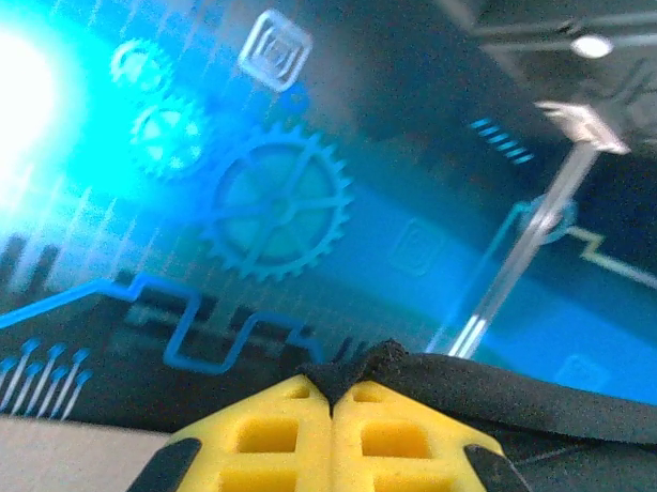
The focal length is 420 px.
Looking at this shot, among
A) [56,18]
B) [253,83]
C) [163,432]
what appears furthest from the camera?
[163,432]

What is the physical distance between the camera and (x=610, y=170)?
90.7 cm

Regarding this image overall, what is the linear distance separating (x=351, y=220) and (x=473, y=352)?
1.634ft

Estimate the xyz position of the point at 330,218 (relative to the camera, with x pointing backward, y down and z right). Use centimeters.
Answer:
(-78.4, -5.1, 0.3)

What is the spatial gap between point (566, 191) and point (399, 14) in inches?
22.78

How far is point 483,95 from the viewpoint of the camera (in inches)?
32.29

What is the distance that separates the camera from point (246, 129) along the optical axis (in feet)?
2.170

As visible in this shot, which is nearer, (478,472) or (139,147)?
(478,472)

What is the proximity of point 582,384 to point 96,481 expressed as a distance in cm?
88.1

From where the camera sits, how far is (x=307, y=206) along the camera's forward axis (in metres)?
0.756

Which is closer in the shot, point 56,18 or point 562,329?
point 56,18

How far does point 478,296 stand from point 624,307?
307 millimetres

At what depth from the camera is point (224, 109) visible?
635 millimetres

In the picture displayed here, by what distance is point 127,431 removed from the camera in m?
0.748

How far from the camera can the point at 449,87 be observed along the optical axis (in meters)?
0.783

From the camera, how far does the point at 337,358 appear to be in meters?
0.924

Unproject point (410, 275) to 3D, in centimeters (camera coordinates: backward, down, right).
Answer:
(-91.9, 6.5, 18.0)

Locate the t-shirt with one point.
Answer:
[379, 365]
